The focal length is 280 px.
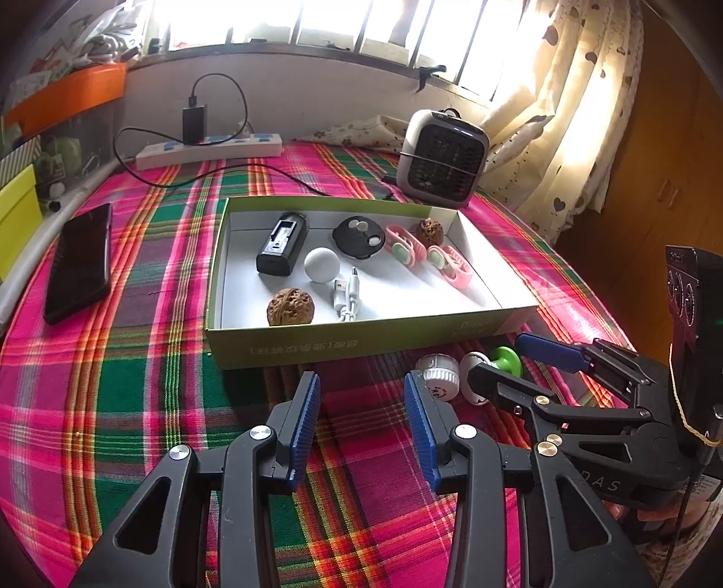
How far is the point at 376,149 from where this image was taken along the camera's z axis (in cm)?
53.4

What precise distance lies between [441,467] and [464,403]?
0.349 ft

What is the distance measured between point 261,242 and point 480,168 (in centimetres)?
30.8

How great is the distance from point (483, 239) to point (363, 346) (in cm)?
17.9

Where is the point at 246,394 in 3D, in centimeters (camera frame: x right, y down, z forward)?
(-6.3, 4.7, 13.9)

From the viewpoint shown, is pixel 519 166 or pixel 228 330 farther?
pixel 519 166

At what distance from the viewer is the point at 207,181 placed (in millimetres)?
296

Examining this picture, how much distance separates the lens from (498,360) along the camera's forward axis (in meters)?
0.161

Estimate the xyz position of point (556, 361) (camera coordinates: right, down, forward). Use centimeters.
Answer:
(13.7, 3.7, 15.8)

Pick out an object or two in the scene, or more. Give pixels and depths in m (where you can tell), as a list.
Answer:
- spool (508, 359): 0.160 m
- black phone (79, 263)
- box (362, 346): 0.160 m

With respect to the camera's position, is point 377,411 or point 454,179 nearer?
point 377,411

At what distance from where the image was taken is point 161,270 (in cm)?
18.0

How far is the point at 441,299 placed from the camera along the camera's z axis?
0.746 feet

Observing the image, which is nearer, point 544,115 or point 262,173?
point 262,173

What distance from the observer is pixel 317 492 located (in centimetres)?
11.2

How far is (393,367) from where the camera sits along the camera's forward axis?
0.173 metres

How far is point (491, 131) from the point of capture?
1.683 feet

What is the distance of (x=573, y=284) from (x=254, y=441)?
453 mm
